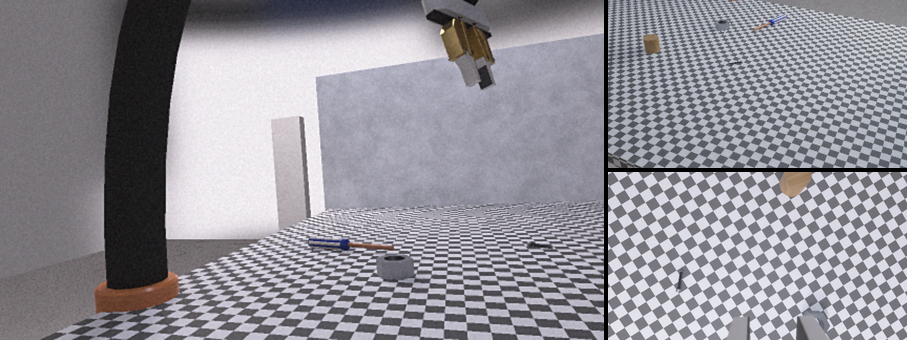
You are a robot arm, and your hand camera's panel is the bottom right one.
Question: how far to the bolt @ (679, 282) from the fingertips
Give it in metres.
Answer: 0.244 metres

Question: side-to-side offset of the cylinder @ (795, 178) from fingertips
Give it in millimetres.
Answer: right by 53 millimetres

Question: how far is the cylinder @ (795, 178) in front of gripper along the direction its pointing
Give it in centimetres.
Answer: 22.3 centimetres

